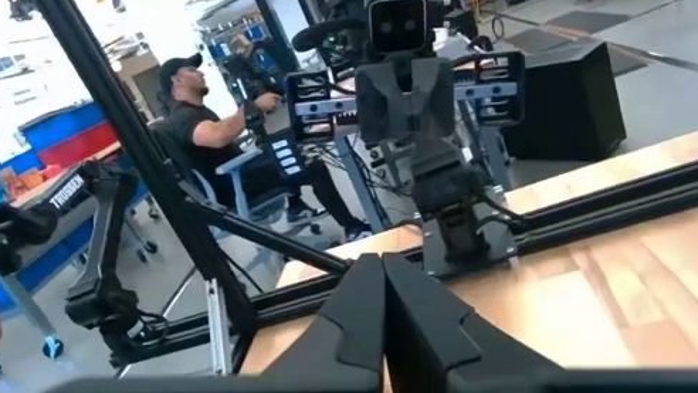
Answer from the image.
1. Work out how far point (129, 54) is from point (159, 189). Use inches. A rough figure will do. Digits only.
175
2. Compared with point (663, 146), is point (129, 54) farther from the camera?
Yes.
3. How far into the scene is point (47, 23), counting from the camera? Use inches. A rough figure will do. Digits only.
22
4. Along the viewing direction, how far away is point (159, 189)? Use inches. A rough figure will do. Digits only.
25
5. If you stretched a string from point (644, 319) straight to point (434, 20), how long would it be? Use inches. A rough figure will do. Digits only.
14
6. In terms of distance from the camera, does point (434, 20) exceed point (644, 319)?
No.
